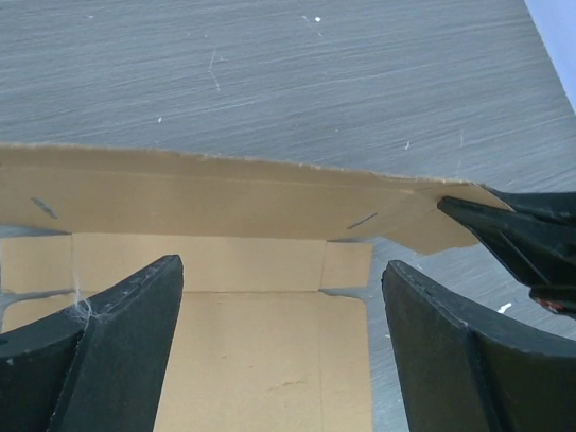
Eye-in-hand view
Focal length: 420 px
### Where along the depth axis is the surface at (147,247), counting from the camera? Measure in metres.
That's 0.429 metres.

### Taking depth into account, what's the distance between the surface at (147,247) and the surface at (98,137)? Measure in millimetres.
Best guess: 132 millimetres.

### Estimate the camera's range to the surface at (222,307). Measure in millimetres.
The surface at (222,307) sits about 438 millimetres away.

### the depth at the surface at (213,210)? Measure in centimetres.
Somewhere near 33.8 centimetres.

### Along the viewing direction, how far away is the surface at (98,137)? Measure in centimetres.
That's 44.2 centimetres.

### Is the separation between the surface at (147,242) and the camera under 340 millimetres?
No.

